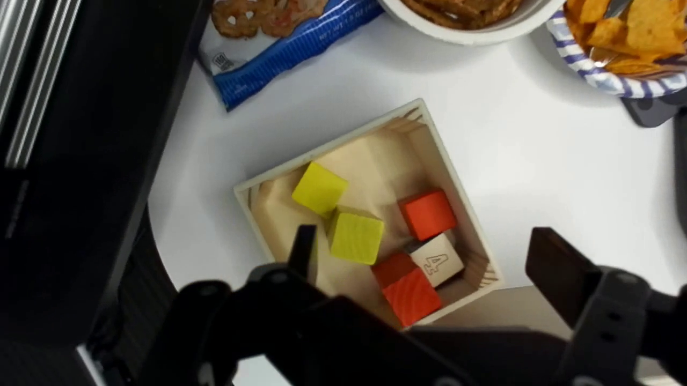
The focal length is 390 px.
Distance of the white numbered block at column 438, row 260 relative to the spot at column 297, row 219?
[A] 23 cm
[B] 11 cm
B
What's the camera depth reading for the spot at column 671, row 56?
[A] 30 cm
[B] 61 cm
A
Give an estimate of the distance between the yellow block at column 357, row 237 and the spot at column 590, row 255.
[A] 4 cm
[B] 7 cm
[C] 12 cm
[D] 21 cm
D
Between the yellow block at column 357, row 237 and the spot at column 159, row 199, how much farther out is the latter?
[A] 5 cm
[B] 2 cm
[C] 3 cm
A
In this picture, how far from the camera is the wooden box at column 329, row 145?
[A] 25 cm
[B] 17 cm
A
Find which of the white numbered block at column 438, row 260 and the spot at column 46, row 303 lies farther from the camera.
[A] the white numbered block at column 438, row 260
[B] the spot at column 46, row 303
A
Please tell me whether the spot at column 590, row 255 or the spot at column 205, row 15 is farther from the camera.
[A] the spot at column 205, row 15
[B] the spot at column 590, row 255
B
